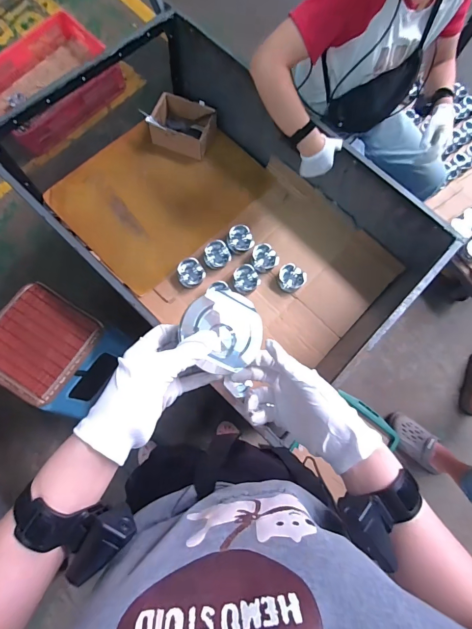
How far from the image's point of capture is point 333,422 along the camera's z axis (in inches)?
13.23

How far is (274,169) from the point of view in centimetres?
119.8

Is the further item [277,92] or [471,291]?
[471,291]

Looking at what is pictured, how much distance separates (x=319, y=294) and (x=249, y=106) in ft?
2.17

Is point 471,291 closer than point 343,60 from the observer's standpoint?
No

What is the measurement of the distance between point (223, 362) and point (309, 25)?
789mm

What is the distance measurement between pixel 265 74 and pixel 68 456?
2.680 ft

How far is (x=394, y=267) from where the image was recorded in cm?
107.6

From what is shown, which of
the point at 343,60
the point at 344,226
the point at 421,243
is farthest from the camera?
the point at 344,226

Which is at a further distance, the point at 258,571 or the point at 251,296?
the point at 251,296

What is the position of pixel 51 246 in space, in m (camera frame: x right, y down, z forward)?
(-0.827, -0.306, 1.512)

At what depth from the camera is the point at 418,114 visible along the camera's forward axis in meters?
0.94

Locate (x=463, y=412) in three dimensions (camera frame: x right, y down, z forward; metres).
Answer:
(0.955, 0.412, 1.414)

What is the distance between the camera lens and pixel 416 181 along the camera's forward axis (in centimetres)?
113.8

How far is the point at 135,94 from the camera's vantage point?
5.563 feet

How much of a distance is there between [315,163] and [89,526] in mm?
888

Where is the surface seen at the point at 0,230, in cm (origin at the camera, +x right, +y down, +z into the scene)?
(-106.0, -37.9, 152.0)

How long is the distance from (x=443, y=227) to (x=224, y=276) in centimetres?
62.0

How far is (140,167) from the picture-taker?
1166 millimetres

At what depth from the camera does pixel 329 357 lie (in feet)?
3.41

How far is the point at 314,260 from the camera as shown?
1.14 meters

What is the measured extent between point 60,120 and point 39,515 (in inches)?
71.19

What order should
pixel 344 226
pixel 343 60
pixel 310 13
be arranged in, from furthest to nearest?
pixel 344 226 → pixel 343 60 → pixel 310 13
